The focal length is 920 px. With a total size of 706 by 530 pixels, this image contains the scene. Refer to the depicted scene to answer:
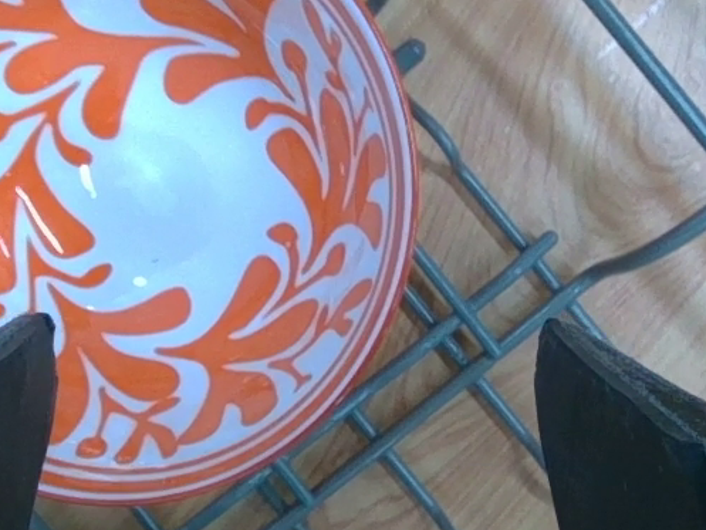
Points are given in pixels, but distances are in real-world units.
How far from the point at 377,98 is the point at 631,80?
0.098 meters

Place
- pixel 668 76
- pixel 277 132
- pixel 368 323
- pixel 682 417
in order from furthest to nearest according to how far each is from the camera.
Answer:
pixel 668 76 → pixel 277 132 → pixel 368 323 → pixel 682 417

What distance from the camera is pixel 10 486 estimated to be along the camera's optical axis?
0.122 m

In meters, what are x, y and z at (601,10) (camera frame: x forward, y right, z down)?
(0.232, 0.062, -0.064)

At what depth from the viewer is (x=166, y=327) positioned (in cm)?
20.2

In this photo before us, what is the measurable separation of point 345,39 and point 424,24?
0.249ft

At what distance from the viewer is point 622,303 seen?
235 millimetres

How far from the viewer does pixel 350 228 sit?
181mm

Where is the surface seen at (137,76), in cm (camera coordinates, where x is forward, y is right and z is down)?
(19.9, -4.8, -4.1)

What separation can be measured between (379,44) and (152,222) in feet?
0.250

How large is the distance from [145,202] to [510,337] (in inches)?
3.72

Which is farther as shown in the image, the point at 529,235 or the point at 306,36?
the point at 529,235

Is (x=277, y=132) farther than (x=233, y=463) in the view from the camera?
Yes

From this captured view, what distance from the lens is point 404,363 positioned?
0.758 ft

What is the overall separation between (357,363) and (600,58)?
4.57 inches

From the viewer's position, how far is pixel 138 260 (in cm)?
20.6

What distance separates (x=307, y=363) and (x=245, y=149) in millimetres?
53

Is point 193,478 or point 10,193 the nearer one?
point 193,478

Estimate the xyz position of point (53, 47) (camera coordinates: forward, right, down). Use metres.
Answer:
(0.191, -0.064, -0.046)

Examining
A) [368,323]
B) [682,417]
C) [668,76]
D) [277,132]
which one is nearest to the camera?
[682,417]

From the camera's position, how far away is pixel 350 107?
172mm

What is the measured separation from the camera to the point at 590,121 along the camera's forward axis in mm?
233

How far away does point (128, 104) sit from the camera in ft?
0.664
